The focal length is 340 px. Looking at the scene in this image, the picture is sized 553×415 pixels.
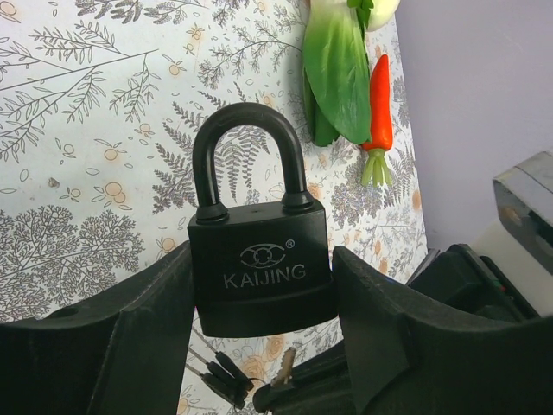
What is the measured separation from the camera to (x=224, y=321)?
13.3 centimetres

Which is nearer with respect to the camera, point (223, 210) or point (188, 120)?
point (223, 210)

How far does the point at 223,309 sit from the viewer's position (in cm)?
13.1

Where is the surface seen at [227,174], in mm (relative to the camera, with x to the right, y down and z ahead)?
(-39, -33, 312)

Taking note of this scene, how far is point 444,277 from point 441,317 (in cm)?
10.7

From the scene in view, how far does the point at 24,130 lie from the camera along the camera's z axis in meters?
0.199

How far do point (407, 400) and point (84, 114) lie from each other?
0.239 meters

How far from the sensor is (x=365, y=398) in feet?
0.331

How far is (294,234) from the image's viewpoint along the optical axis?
0.122m

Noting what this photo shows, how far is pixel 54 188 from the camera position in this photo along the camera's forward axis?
21.1cm

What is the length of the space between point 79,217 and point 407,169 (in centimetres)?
54.4

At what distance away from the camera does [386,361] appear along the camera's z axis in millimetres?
82

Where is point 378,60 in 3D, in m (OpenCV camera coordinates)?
(0.158, -0.217, 0.488)

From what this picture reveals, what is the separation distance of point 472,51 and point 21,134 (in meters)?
0.633

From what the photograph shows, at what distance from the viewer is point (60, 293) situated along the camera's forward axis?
0.700ft

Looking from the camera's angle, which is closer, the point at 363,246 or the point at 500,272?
the point at 500,272

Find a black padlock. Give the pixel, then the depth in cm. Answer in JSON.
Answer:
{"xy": [259, 259], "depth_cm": 12.4}

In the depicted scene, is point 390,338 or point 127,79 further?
point 127,79
